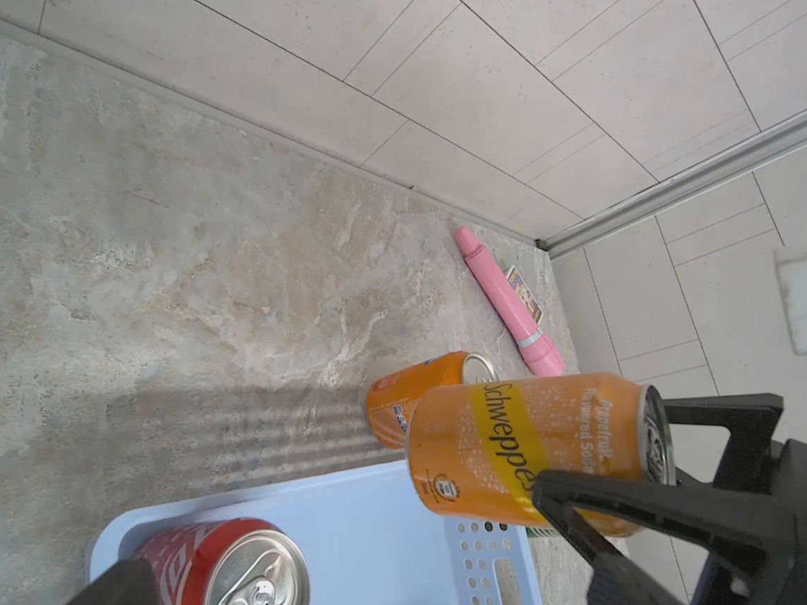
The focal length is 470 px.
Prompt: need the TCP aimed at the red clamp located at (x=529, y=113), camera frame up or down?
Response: I can't find the red clamp in this picture.

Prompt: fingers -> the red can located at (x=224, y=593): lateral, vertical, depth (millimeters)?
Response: The fingertips need to go 64 mm left, 104 mm down and 65 mm forward.

